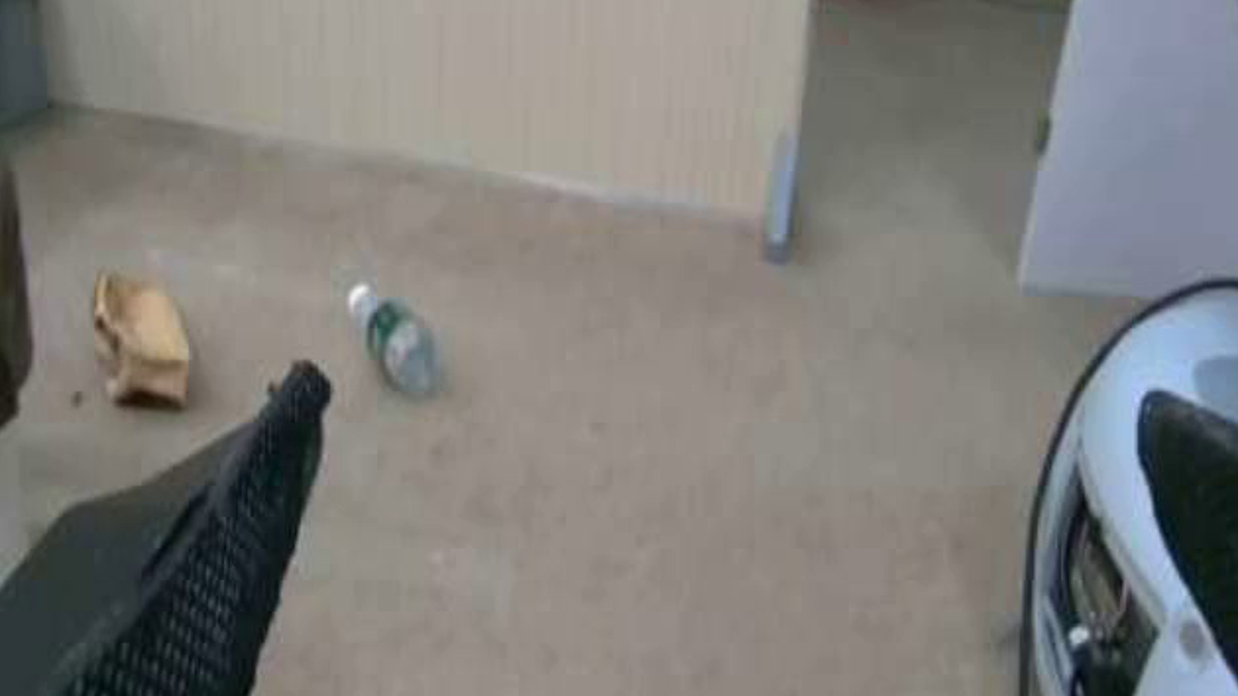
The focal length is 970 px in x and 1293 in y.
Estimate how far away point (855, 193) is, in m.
1.733
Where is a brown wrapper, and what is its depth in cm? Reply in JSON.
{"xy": [138, 335], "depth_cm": 99.5}
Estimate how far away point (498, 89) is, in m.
1.537
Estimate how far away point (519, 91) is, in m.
1.534
